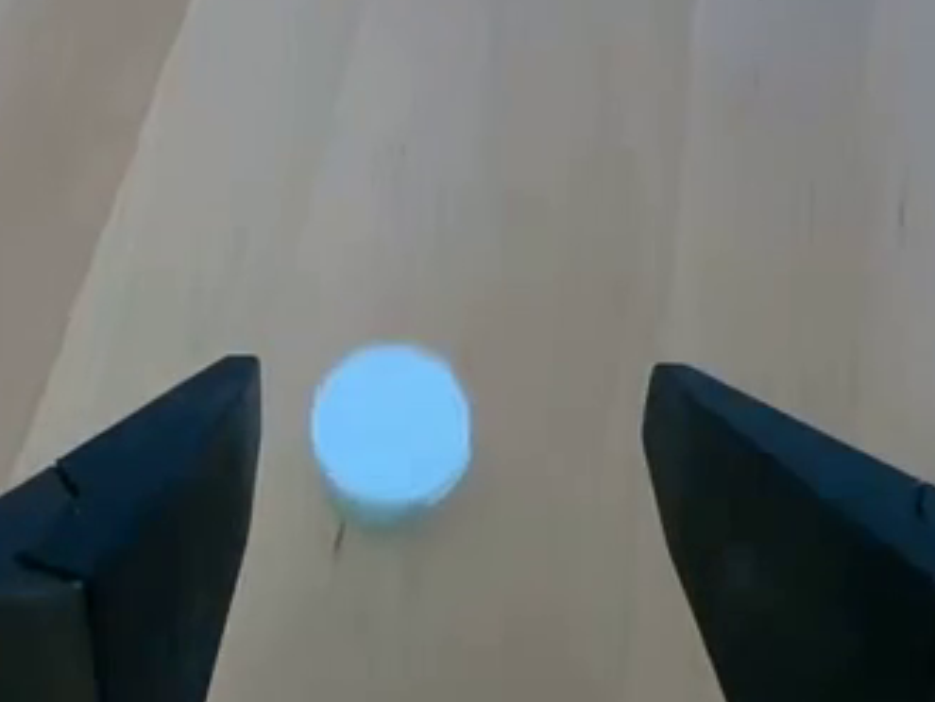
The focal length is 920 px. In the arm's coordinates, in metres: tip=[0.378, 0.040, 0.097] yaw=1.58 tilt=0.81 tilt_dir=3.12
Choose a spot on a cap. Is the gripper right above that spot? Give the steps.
Cap: pixel (389, 431)
Going straight down, the gripper lands at: (428, 481)
Error right in the image ≈ -0.007 m
Error up in the image ≈ 0.008 m
Image right, in the arm's axes = (cos(yaw), sin(yaw)) = (cos(1.58), sin(1.58)) = (-0.009, 1.000)
Image up, in the arm's axes = (-sin(yaw), cos(yaw)) = (-1.000, -0.009)
Move = error right · image right + error up · image up = -0.007 · (-0.009, 1.000) + 0.008 · (-1.000, -0.009) = (-0.008, -0.007) m
Target = tip + move = (0.378, 0.040) + (-0.008, -0.007) = (0.370, 0.033) m
Distance to move = √((-0.008)² + (-0.007)²) = 0.011 m
Lined up (within 0.02 m)? 0.011 < 0.02, so yes
